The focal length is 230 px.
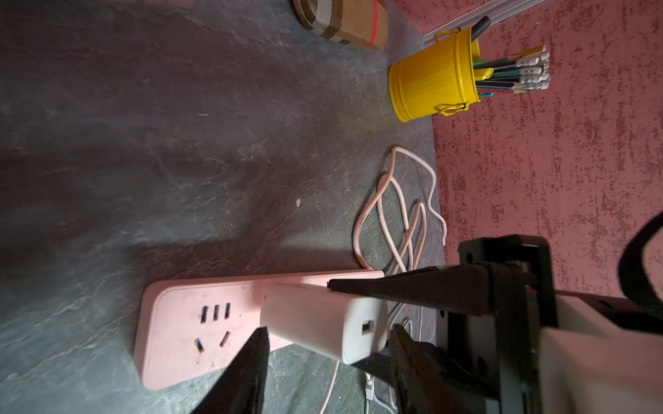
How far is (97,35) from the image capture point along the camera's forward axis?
0.118 metres

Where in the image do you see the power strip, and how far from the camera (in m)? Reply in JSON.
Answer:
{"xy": [179, 322], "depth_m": 0.115}

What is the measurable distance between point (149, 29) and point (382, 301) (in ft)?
0.645

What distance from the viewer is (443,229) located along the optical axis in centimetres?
57.5

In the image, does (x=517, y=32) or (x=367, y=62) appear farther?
(x=517, y=32)

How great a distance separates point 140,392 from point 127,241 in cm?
7.6

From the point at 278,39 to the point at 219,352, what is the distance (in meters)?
0.229

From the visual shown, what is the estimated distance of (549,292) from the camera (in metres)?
0.104

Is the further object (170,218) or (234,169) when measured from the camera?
(234,169)

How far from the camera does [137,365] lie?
0.360ft

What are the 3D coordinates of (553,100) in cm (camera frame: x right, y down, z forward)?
(46.0, -20.1, 47.6)

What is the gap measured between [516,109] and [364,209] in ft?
1.566

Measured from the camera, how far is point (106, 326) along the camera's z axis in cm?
11.5

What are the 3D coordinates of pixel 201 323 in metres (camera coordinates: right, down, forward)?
(-0.067, 0.058, 0.122)

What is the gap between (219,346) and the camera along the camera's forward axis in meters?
0.129

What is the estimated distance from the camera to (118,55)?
123mm

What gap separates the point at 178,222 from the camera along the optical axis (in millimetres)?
141

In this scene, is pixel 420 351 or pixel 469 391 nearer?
pixel 420 351
